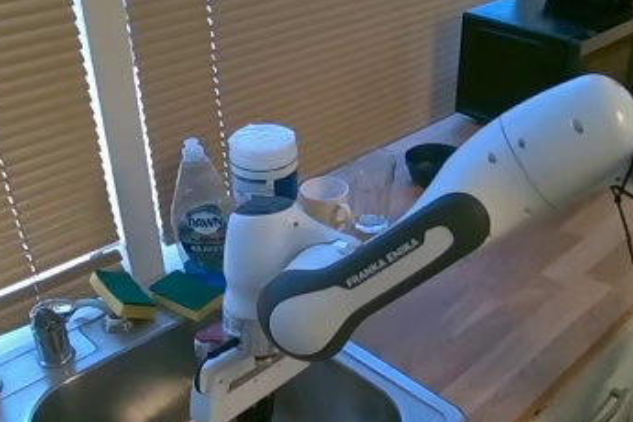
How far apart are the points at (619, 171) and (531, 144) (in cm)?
9.9
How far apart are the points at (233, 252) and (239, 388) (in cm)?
16.8
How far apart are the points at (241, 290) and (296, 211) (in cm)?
11.0
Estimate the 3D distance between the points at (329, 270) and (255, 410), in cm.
28.0
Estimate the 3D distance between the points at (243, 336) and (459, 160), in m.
0.328
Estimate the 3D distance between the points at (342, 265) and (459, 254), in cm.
11.7
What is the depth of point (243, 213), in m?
0.833
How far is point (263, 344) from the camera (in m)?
0.862
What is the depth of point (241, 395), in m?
0.879
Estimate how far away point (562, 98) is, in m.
0.698
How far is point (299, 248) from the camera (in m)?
0.836
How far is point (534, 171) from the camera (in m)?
0.700
